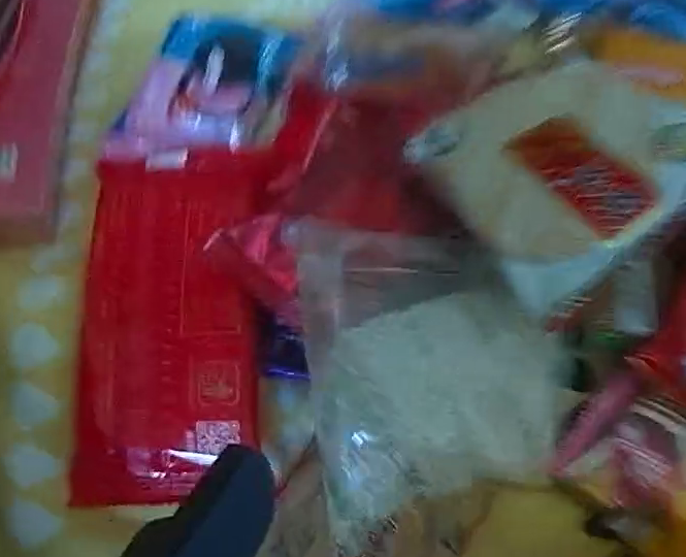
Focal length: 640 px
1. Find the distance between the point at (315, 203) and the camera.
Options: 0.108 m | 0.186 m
0.186 m
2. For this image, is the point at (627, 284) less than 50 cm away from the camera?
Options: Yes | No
Yes
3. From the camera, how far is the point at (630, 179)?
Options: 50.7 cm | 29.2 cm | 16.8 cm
16.8 cm
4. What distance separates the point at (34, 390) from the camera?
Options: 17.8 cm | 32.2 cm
17.8 cm
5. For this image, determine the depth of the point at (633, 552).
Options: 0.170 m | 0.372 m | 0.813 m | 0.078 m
0.170 m
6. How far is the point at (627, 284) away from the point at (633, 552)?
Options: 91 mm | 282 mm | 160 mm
91 mm
